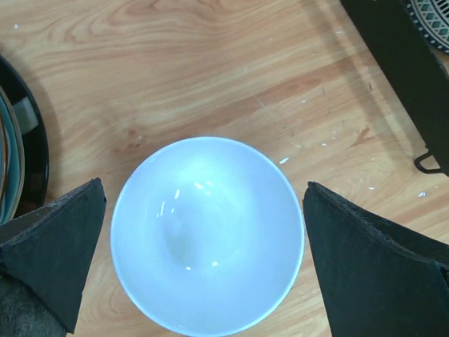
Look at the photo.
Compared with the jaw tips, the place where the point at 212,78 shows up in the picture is higher.
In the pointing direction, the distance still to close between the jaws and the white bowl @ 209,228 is 3.6 centimeters.
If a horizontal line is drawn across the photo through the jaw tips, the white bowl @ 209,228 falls below it.
